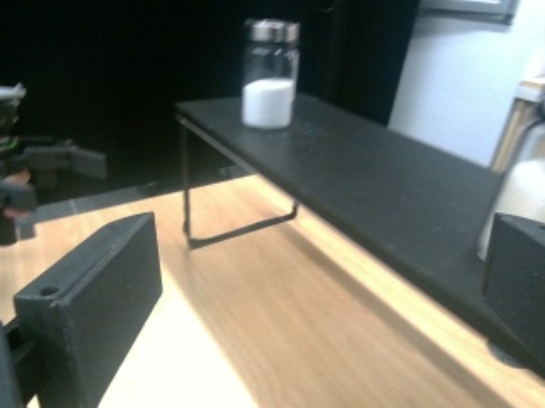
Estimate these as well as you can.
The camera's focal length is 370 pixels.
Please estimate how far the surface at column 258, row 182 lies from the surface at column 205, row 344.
49.8 centimeters

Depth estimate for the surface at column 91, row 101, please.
114.8 centimeters

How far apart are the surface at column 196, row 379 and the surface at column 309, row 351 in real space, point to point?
14.7 centimeters

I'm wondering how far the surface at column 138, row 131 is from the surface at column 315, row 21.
84.1 centimeters

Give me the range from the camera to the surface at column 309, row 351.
49.0 centimeters

